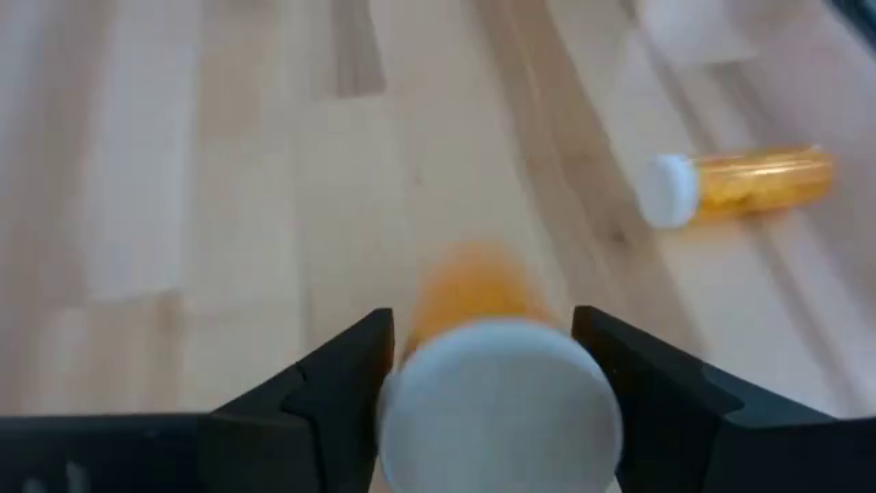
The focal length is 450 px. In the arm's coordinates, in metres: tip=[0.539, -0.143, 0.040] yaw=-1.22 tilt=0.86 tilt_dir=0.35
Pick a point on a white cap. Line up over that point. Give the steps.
White cap: pixel (667, 186)
Spot straight below the gripper: (483, 327)
Error right in the image ≈ 0.067 m
Error up in the image ≈ 0.055 m
Image right, in the arm's axes = (cos(yaw), sin(yaw)) = (cos(-1.22), sin(-1.22)) = (0.344, -0.939)
Image up, in the arm's axes = (-sin(yaw), cos(yaw)) = (0.939, 0.344)
Move = error right * image right + error up * image up = 0.067 * (0.344, -0.939) + 0.055 * (0.939, 0.344) = (0.075, -0.044) m
Goal = tip + move = (0.539, -0.143) + (0.075, -0.044) = (0.614, -0.187) m
Length of the move = sqrt(0.075^2 + (-0.044)^2) = 0.087 m
Lined up before the move (within 0.02 m)? 0.087 >= 0.02, so no
